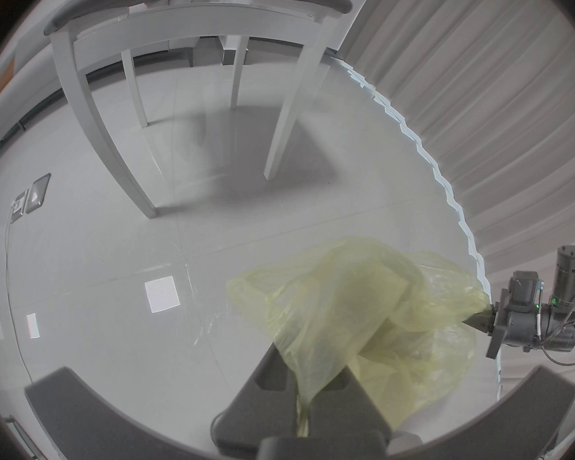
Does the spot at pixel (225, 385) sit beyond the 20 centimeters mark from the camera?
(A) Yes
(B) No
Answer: A
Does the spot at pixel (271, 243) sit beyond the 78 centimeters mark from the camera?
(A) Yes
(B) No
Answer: B
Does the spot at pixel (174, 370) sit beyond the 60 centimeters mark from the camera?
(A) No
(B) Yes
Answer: A
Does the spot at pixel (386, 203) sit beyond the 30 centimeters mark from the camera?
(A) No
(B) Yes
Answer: B
